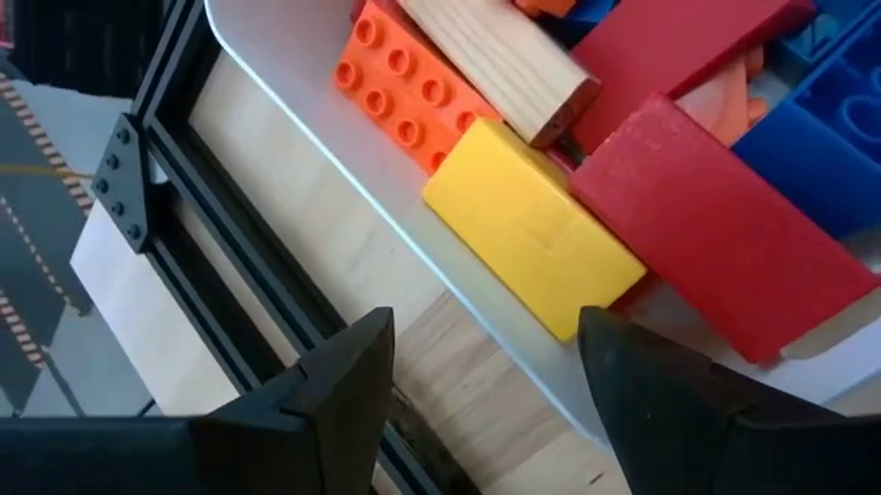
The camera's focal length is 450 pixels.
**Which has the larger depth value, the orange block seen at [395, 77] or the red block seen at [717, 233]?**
The orange block is farther.

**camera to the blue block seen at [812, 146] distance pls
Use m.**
Close to 0.092 meters.

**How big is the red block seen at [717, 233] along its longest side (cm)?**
Roughly 5.8 centimeters.

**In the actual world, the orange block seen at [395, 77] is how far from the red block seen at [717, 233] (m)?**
roughly 0.104 meters

